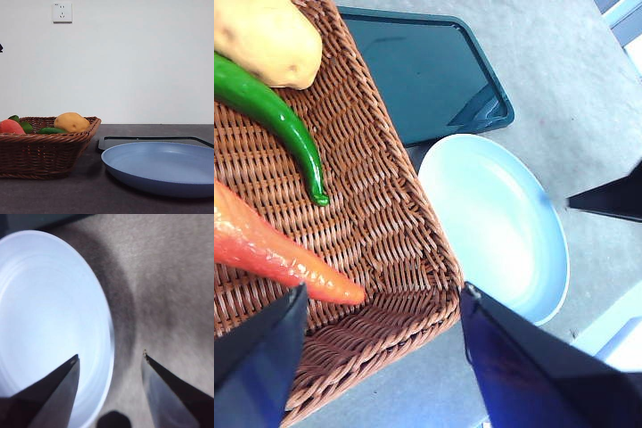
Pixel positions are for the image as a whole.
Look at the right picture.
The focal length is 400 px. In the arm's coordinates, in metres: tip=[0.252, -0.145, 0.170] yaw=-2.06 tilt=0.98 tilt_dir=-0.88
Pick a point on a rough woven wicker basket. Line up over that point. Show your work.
Rough woven wicker basket: at (387, 214)
Where the gripper would land: (259, 368)
Gap right in the picture ≈ 0.070 m
Gap up in the picture ≈ 0.111 m
Picture right, in the arm's axes = (cos(yaw), sin(yaw)) = (cos(-2.06), sin(-2.06)) = (-0.470, -0.883)
Picture up, in the arm's axes = (-sin(yaw), cos(yaw)) = (0.883, -0.470)
Move = gap right · picture right + gap up · picture up = 0.070 · (-0.470, -0.883) + 0.111 · (0.883, -0.470) = (0.065, -0.114) m
Goal = tip + move = (0.252, -0.145) + (0.065, -0.114) = (0.317, -0.259) m
Distance to move = √(0.065² + (-0.114)²) = 0.131 m
Already lined up (within 0.02 m)? 0.131 ≥ 0.02, so no
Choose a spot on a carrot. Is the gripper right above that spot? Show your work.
Carrot: at (250, 236)
Where the gripper would land: (259, 368)
Gap right in the picture ≈ -0.029 m
Gap up in the picture ≈ 0.059 m
Picture right, in the arm's axes = (cos(yaw), sin(yaw)) = (cos(-2.06), sin(-2.06)) = (-0.470, -0.883)
Picture up, in the arm's axes = (-sin(yaw), cos(yaw)) = (0.883, -0.470)
Move = gap right · picture right + gap up · picture up = -0.029 · (-0.470, -0.883) + 0.059 · (0.883, -0.470) = (0.066, -0.002) m
Goal = tip + move = (0.252, -0.145) + (0.066, -0.002) = (0.318, -0.147) m
Distance to move = √(0.066² + (-0.002)²) = 0.066 m
Lined up (within 0.02 m)? 0.066 ≥ 0.02, so no
